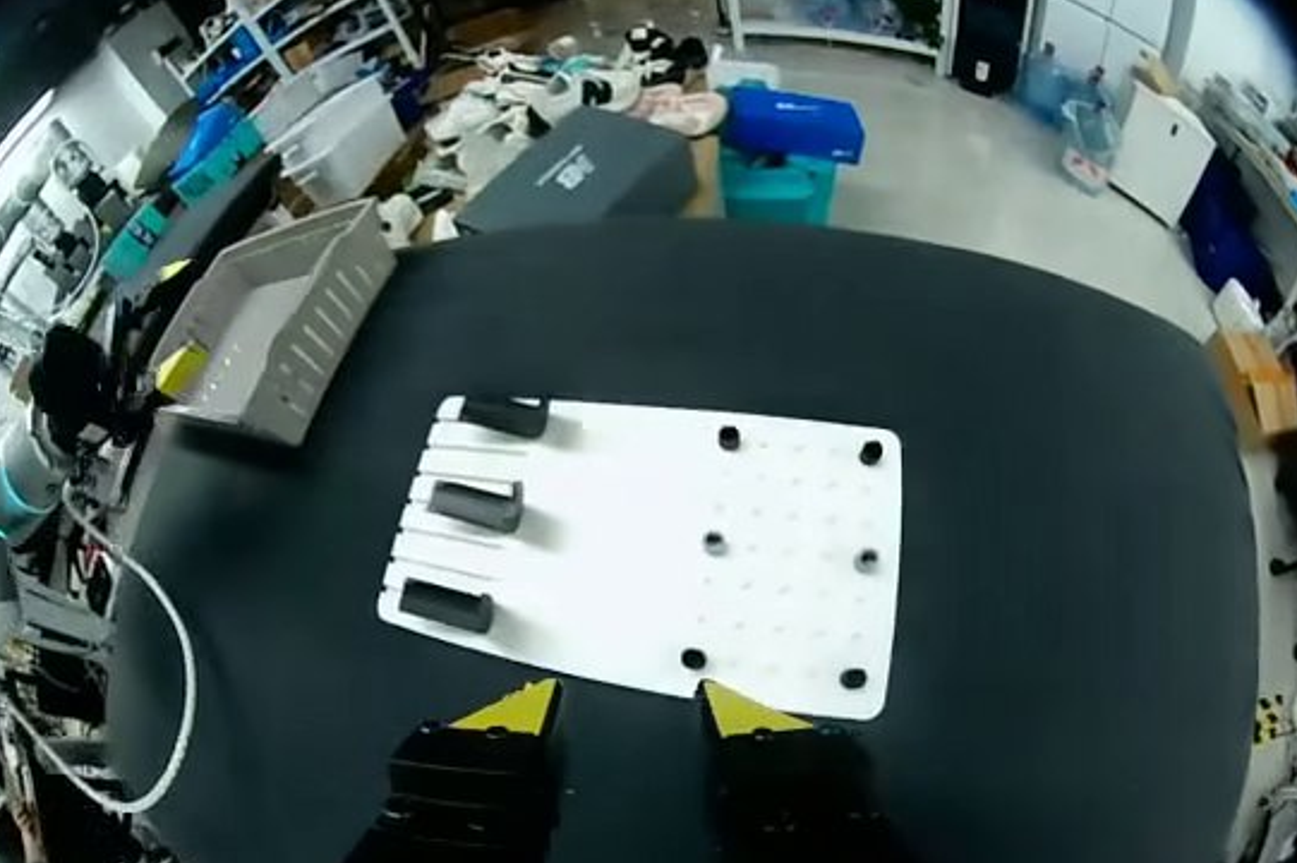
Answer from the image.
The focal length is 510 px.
The board: how wide, in millimeters? A rough figure will do.
158

I want to know how far the board is from the camera. Answer in millimeters. A rough figure will do.
271

